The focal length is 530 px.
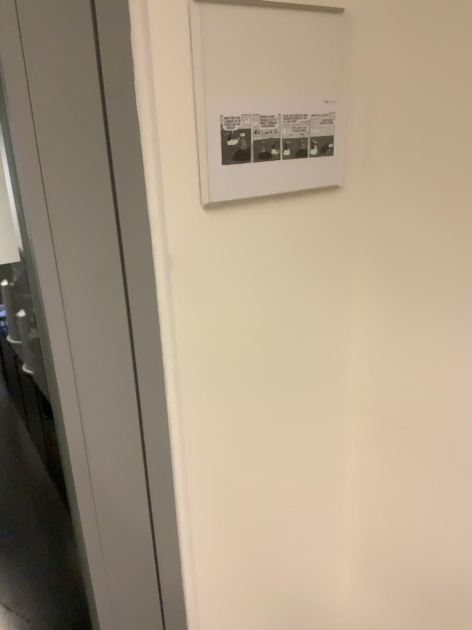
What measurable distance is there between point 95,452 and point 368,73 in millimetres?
593

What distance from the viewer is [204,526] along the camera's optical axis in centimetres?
76

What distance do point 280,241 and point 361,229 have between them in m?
0.13

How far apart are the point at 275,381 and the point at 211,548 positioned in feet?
0.89

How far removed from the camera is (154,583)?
78 cm

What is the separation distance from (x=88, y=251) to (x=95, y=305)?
0.06 meters

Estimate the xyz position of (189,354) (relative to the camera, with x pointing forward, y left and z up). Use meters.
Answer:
(0.66, 0.06, -0.06)

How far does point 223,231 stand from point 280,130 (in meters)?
0.14

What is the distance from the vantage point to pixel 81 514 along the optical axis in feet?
2.23

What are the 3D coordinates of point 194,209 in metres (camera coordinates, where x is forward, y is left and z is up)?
(0.61, 0.05, 0.11)

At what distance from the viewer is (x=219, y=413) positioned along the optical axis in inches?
28.3

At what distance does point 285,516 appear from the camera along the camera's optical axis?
2.81 feet

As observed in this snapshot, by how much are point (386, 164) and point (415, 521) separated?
1.71 ft

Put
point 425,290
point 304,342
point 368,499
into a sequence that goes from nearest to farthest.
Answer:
1. point 425,290
2. point 304,342
3. point 368,499

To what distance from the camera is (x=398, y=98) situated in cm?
65

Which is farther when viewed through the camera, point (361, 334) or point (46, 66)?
point (361, 334)

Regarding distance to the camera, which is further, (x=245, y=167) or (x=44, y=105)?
(x=245, y=167)

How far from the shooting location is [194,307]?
2.13 ft

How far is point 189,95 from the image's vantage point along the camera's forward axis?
57cm

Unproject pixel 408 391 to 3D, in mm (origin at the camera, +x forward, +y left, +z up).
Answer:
(742, -244, -117)

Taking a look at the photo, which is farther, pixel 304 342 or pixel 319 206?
pixel 304 342

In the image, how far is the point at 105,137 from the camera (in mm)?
552

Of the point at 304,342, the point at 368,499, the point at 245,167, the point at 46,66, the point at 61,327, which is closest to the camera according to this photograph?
the point at 46,66
